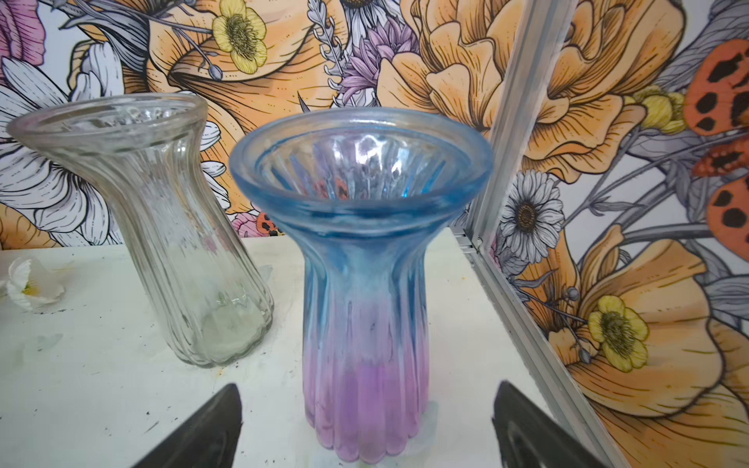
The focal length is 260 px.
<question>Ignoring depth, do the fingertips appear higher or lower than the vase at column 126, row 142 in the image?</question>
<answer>lower</answer>
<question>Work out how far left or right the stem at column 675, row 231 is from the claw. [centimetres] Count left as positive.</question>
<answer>-24.2</answer>
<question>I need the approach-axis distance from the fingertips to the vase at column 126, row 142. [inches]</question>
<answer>3.7</answer>
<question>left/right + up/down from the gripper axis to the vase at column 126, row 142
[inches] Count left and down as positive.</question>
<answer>5.2, -2.8</answer>
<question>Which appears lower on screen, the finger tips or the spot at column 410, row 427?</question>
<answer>the spot at column 410, row 427</answer>
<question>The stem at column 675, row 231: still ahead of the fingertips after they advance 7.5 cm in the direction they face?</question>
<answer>yes</answer>
